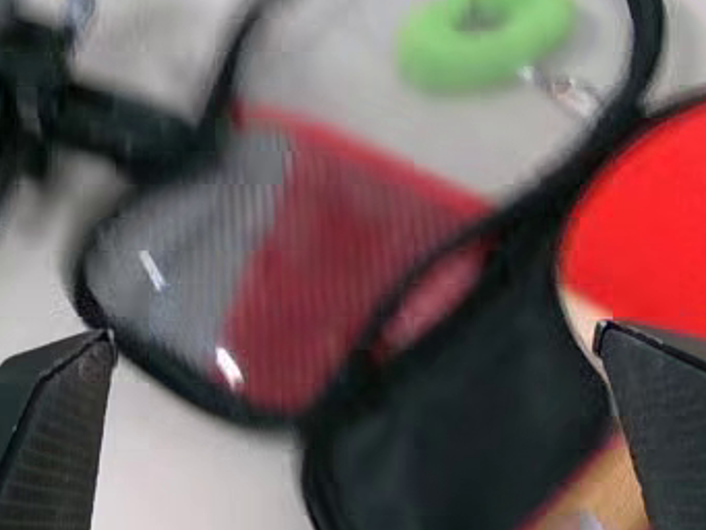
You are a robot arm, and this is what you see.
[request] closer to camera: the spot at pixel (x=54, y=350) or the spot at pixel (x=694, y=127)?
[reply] the spot at pixel (x=54, y=350)
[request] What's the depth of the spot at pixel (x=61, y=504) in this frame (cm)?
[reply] ~7.8 centimetres
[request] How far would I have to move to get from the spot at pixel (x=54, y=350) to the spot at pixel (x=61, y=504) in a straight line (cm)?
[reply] ~1.8 centimetres
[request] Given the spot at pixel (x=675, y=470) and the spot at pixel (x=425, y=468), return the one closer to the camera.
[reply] the spot at pixel (x=675, y=470)
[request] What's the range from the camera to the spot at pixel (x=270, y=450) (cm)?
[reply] ~25.8 centimetres
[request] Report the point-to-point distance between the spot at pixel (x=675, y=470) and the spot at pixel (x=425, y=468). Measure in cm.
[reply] ~15.3 centimetres
